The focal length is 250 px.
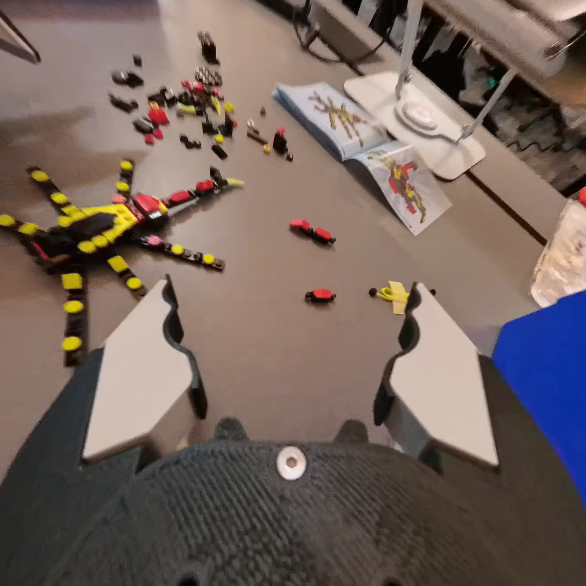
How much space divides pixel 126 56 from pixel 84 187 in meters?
0.199

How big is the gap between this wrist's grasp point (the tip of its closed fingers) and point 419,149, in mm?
339

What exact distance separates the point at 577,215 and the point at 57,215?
26.99 inches

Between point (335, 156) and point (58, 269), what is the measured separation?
0.295 metres

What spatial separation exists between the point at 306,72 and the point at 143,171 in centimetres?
30.9

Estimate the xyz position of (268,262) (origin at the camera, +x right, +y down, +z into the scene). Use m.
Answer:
(-0.022, -0.027, 0.216)

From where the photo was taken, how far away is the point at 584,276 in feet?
1.111

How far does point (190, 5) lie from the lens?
36.0cm

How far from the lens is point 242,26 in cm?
37.7

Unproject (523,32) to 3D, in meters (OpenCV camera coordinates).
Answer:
(0.206, -0.232, 0.219)

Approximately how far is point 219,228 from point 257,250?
0.039 meters

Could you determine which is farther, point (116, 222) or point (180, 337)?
point (116, 222)

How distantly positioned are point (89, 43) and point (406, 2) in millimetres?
2187

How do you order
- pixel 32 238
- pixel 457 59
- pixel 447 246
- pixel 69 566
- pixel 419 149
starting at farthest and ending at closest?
pixel 457 59, pixel 419 149, pixel 447 246, pixel 32 238, pixel 69 566

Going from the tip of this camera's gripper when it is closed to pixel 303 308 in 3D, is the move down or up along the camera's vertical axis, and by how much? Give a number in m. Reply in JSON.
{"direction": "down", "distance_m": 0.027}

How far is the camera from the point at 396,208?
286 millimetres

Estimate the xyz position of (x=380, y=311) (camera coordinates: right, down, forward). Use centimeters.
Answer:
(8.0, 1.7, 22.6)

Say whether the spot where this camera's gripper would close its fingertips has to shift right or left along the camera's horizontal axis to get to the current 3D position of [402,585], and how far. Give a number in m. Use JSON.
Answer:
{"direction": "right", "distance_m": 0.016}

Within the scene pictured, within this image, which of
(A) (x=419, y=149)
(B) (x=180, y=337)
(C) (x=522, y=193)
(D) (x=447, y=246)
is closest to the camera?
(B) (x=180, y=337)

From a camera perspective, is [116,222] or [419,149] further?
[419,149]

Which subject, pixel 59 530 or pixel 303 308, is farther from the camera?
pixel 303 308

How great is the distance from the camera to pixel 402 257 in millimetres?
262

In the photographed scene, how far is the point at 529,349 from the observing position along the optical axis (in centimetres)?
20.3

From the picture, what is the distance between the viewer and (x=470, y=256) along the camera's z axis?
0.965 feet

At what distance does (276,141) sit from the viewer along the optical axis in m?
0.271

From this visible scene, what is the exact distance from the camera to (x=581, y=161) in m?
2.498

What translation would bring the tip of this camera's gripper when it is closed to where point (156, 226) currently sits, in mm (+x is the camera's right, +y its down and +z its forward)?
(-107, -38, 40)
